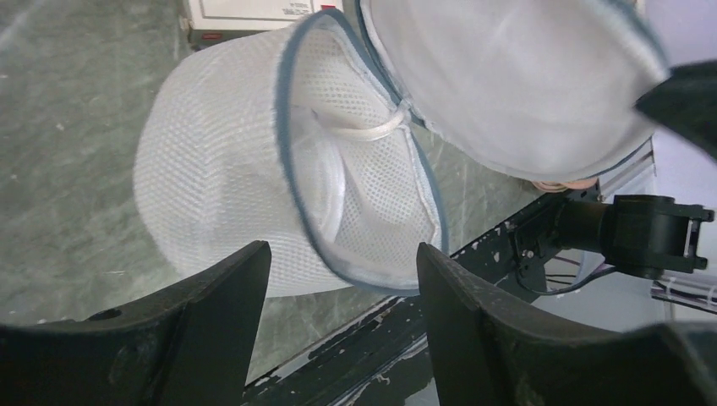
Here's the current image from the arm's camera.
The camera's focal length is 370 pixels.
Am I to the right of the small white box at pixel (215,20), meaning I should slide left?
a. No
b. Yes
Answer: b.
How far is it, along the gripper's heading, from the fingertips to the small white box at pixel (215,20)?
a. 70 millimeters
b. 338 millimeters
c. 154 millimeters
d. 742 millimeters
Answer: c.
